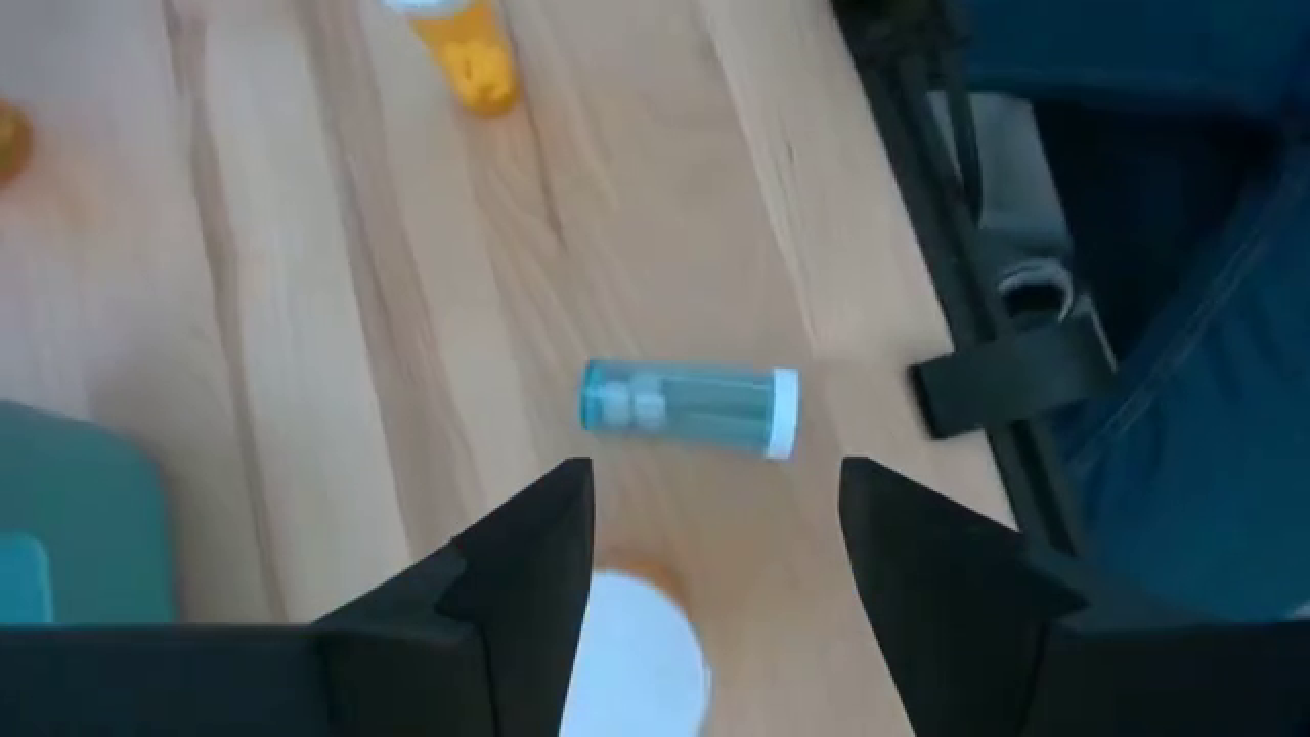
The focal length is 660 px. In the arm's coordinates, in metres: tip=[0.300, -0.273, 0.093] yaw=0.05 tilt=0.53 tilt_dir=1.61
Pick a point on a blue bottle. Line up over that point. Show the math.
Blue bottle: pixel (717, 406)
Going straight down, the gripper lands at: (691, 494)
Gap right in the image ≈ 0.006 m
Gap up in the image ≈ 0.025 m
Image right, in the arm's axes = (cos(yaw), sin(yaw)) = (cos(0.05), sin(0.05)) = (0.999, 0.050)
Image up, in the arm's axes = (-sin(yaw), cos(yaw)) = (-0.050, 0.999)
Move = gap right × image right + gap up × image up = 0.006 × (0.999, 0.050) + 0.025 × (-0.050, 0.999) = (0.005, 0.025) m
Target = tip + move = (0.300, -0.273) + (0.005, 0.025) = (0.305, -0.248) m
Length of the move = √(0.005² + 0.025²) = 0.025 m
Lined up already (within 0.02 m)? 0.025 ≥ 0.02, so no
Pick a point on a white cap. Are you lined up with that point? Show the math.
White cap: pixel (784, 420)
Going straight down, the gripper lands at: (691, 494)
Gap right in the image ≈ 0.025 m
Gap up in the image ≈ 0.021 m
Image right, in the arm's axes = (cos(yaw), sin(yaw)) = (cos(0.05), sin(0.05)) = (0.999, 0.050)
Image up, in the arm's axes = (-sin(yaw), cos(yaw)) = (-0.050, 0.999)
Move = gap right × image right + gap up × image up = 0.025 × (0.999, 0.050) + 0.021 × (-0.050, 0.999) = (0.024, 0.022) m
Target = tip + move = (0.300, -0.273) + (0.024, 0.022) = (0.324, -0.251) m
Length of the move = √(0.024² + 0.022²) = 0.033 m
Lined up (within 0.02 m)? 0.033 ≥ 0.02, so no
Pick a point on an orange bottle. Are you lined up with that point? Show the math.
Orange bottle: pixel (484, 78)
Going straight down, the gripper lands at: (691, 494)
Gap right in the image ≈ -0.067 m
Gap up in the image ≈ 0.131 m
Image right, in the arm's axes = (cos(yaw), sin(yaw)) = (cos(0.05), sin(0.05)) = (0.999, 0.050)
Image up, in the arm's axes = (-sin(yaw), cos(yaw)) = (-0.050, 0.999)
Move = gap right × image right + gap up × image up = -0.067 × (0.999, 0.050) + 0.131 × (-0.050, 0.999) = (-0.073, 0.128) m
Target = tip + move = (0.300, -0.273) + (-0.073, 0.128) = (0.227, -0.145) m
Length of the move = √((-0.073)² + 0.128²) = 0.147 m
Lined up (within 0.02 m)? 0.147 ≥ 0.02, so no
